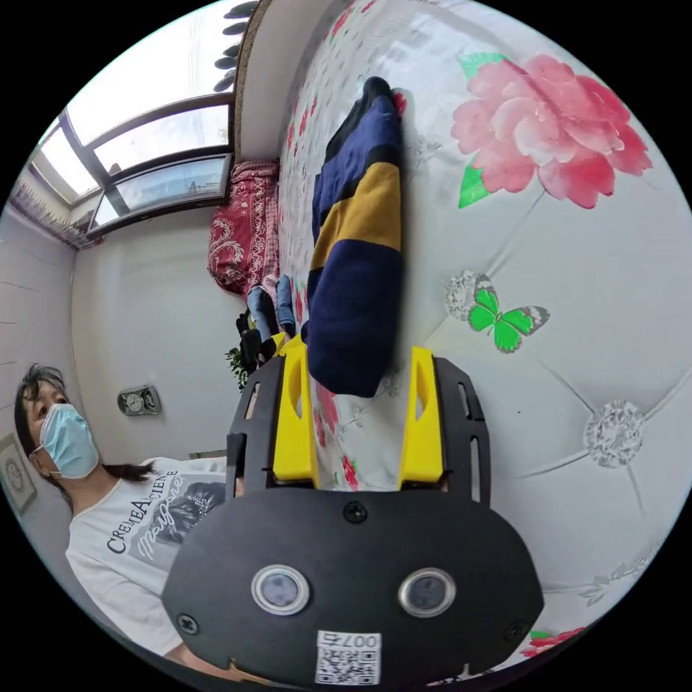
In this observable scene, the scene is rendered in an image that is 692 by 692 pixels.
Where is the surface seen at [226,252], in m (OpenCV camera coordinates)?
(-0.847, -0.668, 1.261)

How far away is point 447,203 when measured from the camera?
10.9 centimetres

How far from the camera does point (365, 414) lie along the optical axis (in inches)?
10.11

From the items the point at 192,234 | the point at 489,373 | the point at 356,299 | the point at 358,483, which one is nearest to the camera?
the point at 489,373

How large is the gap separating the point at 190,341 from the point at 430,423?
204.2cm

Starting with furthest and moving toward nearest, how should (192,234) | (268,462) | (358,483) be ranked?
(192,234) > (358,483) > (268,462)

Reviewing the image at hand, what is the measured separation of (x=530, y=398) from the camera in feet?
0.239

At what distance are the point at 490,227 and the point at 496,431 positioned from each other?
11.1 cm

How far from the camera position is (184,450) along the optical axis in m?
1.529

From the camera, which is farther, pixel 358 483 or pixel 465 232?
pixel 358 483

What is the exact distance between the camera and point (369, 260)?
5.71 inches

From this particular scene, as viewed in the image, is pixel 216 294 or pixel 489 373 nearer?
pixel 489 373

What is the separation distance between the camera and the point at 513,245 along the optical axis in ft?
0.248

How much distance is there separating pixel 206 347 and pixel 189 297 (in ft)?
1.571

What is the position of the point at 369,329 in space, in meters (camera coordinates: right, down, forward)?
(0.018, -0.013, 0.155)

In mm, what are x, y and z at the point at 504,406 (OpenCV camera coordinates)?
(83, 31, 86)

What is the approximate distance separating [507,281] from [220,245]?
1.677m

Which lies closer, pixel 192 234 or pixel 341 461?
pixel 341 461

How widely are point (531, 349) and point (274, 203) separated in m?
1.699

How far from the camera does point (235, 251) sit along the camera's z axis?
1.267m

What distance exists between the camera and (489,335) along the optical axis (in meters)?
0.096

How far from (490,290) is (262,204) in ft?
5.353

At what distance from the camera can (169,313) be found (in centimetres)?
145.1
